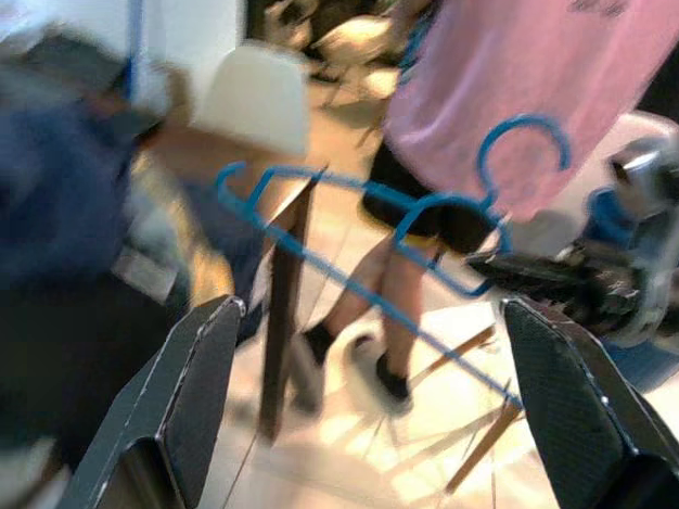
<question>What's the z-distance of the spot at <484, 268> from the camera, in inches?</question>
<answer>12in</answer>
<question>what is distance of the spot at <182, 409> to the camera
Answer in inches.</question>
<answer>3in</answer>
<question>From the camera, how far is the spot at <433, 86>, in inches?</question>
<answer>29in</answer>
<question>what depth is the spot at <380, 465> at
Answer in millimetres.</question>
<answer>1090mm</answer>
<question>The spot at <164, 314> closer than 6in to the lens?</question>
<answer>No</answer>
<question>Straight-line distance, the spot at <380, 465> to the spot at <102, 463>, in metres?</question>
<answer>1.15m</answer>
